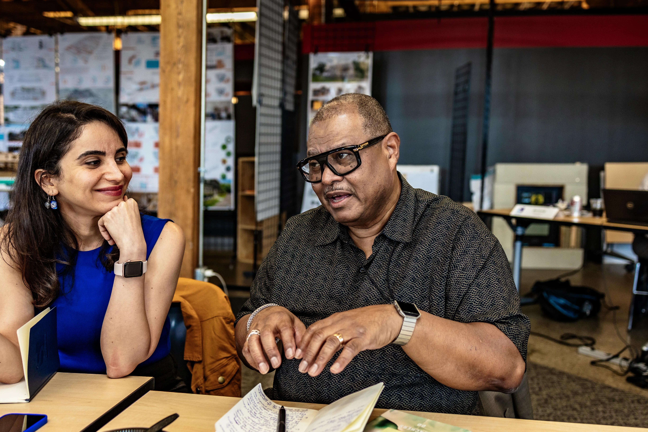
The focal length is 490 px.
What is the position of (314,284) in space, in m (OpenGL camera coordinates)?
(-0.03, -0.21, -1.51)

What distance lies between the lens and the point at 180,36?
2926mm

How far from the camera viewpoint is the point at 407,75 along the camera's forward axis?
23.4 ft

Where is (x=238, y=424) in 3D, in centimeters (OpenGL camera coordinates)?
(-17, -42, -98)

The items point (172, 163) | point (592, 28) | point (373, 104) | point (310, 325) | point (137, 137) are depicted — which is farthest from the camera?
point (592, 28)

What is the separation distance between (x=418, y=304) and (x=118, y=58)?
326 inches

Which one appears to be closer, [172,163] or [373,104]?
[373,104]

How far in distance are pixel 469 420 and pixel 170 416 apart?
64 centimetres

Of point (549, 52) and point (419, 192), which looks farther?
point (549, 52)

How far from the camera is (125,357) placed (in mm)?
1372

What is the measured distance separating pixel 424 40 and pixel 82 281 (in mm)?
6540

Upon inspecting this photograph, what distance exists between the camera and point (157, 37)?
5914 millimetres

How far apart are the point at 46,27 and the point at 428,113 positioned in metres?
7.12

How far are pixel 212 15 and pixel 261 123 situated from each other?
3733mm

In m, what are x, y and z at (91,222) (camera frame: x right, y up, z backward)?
(-0.80, -0.02, -1.67)

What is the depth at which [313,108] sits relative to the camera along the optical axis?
6398mm

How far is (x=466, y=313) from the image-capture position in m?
1.29

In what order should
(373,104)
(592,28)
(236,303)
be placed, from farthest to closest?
(592,28)
(236,303)
(373,104)

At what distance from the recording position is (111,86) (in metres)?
5.98

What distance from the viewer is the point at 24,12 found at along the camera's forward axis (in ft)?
26.6

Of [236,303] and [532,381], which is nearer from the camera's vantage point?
[532,381]

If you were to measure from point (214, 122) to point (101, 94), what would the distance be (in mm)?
1409

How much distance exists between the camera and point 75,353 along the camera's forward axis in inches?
61.5
